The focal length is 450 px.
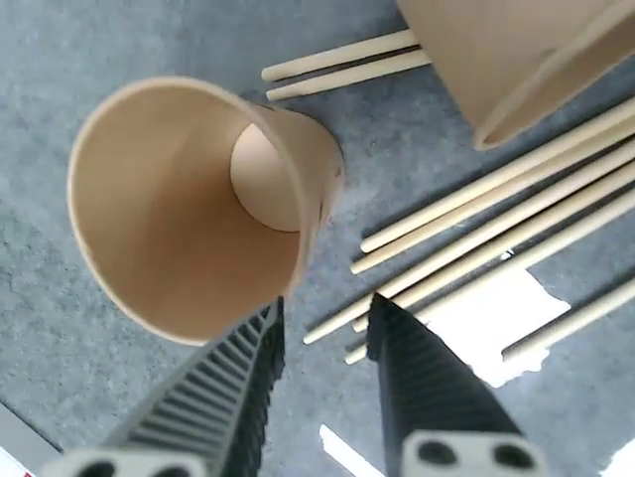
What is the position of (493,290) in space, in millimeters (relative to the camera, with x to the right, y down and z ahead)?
(74, 21, 186)

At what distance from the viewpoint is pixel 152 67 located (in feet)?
0.642

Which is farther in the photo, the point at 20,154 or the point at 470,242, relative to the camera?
the point at 20,154

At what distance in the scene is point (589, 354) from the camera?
183mm

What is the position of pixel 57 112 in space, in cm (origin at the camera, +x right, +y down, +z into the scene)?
(-12.4, -6.1, 21.5)

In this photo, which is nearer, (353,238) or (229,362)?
(229,362)

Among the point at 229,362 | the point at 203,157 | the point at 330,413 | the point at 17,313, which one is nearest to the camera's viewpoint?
the point at 229,362

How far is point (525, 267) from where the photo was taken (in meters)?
0.180

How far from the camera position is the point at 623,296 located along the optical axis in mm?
174

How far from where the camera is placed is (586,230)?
0.556ft

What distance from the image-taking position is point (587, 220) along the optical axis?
169 millimetres

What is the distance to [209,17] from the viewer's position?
18.3 cm

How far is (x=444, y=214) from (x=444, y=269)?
0.081 feet

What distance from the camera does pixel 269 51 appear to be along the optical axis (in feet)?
0.594

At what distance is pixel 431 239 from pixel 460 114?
50 mm

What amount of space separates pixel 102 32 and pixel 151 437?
183mm

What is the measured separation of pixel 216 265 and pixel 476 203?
10.3 cm
